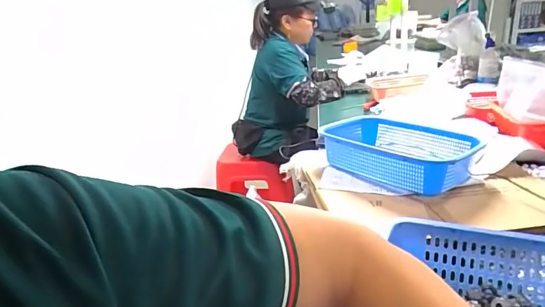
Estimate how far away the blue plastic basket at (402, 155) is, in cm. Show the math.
Opposite edges: (319, 135), (471, 164)
Physical size ≈ 30.2 cm
Size in pixels = √((471 − 319)² + (164 − 135)²) = 155 px
Focal length ≈ 400 px
Distance = focal length × physical size ÷ size in pixels = 400 × 30.2 ÷ 155 = 77.9 cm
